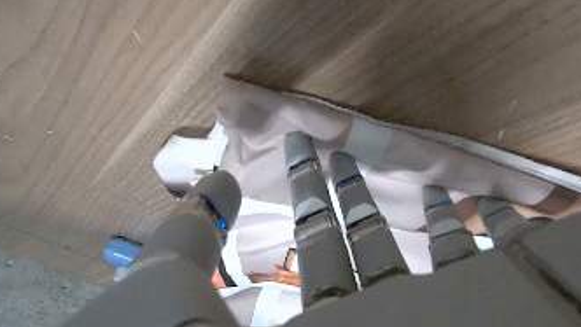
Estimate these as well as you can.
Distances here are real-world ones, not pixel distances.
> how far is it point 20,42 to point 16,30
0.009 metres.
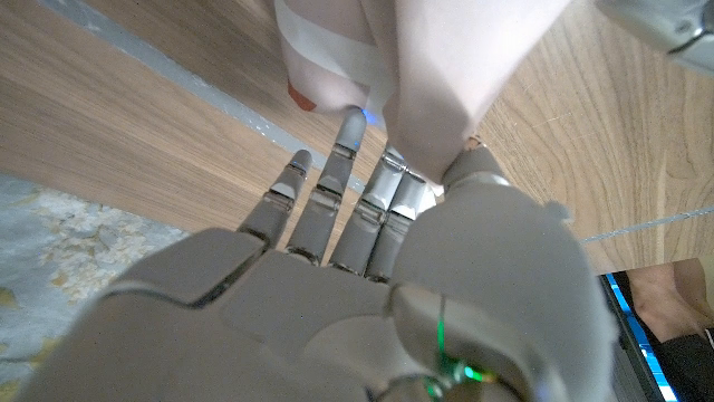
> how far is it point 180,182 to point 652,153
0.503 metres.
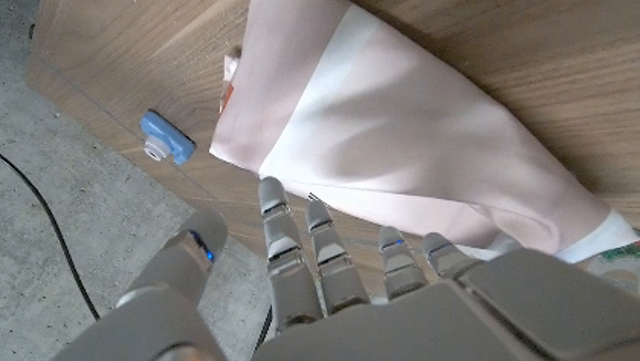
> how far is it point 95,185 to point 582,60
0.921 metres.
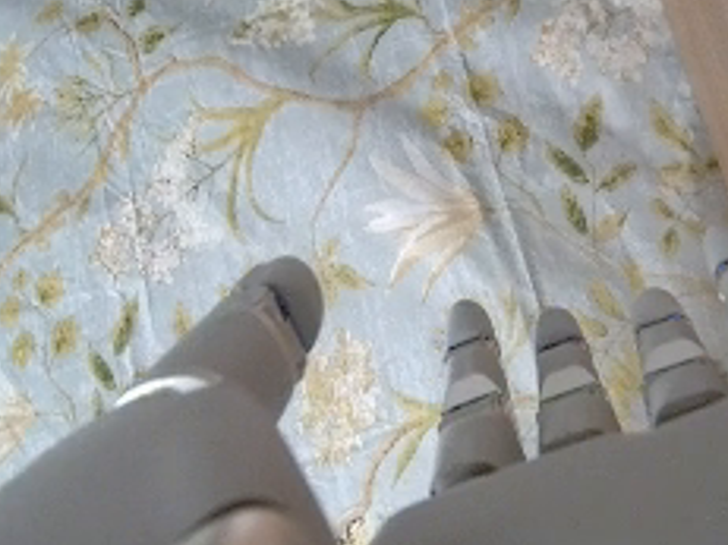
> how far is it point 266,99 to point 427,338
0.257 metres.
